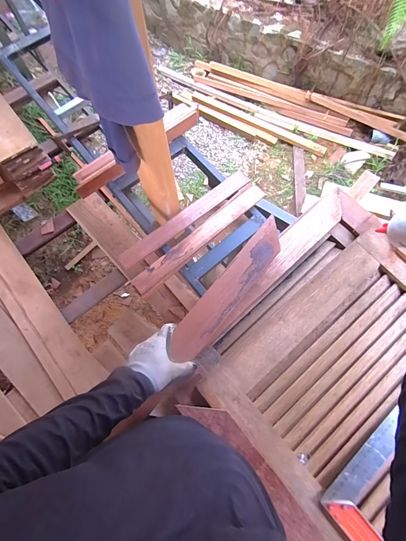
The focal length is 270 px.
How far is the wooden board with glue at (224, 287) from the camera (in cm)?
55.7
